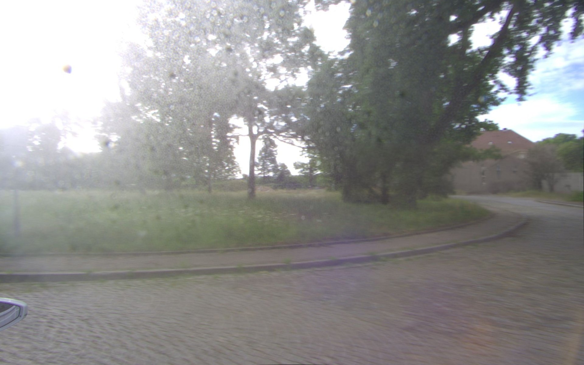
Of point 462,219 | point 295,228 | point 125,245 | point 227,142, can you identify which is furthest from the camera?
point 227,142

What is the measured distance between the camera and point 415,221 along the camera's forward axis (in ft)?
35.5

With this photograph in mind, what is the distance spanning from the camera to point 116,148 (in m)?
28.4

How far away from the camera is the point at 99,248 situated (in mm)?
6927

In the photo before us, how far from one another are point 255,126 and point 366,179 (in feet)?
35.4

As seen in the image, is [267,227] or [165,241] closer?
[165,241]

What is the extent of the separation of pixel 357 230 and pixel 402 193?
6.86m

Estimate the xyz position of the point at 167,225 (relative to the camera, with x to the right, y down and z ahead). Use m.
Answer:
(-3.42, 0.98, 8.15)

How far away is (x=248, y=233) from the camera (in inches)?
314

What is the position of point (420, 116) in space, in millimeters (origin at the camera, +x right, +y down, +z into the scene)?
(3719, -1994, 8667)

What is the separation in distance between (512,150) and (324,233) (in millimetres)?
92833

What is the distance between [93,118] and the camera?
64.3 metres

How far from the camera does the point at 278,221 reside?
10.1 metres

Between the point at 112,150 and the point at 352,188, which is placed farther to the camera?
the point at 112,150

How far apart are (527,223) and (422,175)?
466 centimetres

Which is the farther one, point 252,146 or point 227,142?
point 227,142

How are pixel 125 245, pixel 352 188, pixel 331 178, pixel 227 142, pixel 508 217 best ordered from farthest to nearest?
pixel 331 178 > pixel 227 142 > pixel 352 188 > pixel 508 217 > pixel 125 245

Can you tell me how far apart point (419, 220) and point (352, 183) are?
12.0 meters

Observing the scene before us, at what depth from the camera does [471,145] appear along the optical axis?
60.7 feet

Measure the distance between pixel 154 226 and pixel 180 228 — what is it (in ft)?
3.05

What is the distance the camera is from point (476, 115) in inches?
701

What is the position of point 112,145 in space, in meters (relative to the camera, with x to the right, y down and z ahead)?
(-17.01, -3.83, 28.19)

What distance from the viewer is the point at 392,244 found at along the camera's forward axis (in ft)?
26.1
